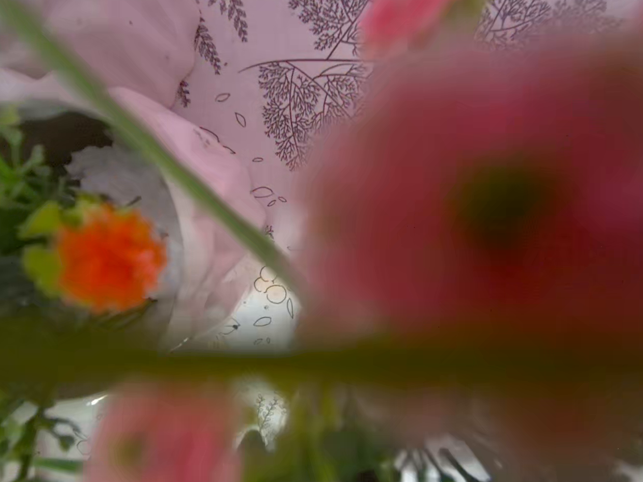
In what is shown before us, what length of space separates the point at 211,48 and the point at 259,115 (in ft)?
0.114

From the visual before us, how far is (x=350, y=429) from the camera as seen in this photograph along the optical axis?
9.6 cm

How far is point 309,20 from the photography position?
158 mm

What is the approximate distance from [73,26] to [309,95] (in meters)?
0.090

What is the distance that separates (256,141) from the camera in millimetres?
161

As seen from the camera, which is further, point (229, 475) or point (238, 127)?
point (238, 127)

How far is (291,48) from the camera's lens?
0.519 ft

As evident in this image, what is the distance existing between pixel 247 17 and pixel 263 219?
0.273 feet

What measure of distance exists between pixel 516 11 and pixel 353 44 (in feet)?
0.229

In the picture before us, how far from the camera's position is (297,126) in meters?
0.161

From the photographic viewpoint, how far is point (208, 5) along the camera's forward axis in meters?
0.157

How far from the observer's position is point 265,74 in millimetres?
159

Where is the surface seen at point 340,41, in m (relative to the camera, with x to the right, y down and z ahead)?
(0.008, -0.082, 0.158)

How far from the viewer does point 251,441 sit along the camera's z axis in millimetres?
93

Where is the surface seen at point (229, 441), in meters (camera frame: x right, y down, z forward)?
(-0.028, 0.056, 0.100)

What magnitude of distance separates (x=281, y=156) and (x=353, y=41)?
0.056 meters

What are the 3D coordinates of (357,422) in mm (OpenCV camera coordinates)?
(10, 49, 100)

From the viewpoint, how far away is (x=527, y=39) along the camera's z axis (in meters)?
0.159

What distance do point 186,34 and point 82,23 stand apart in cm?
5.3
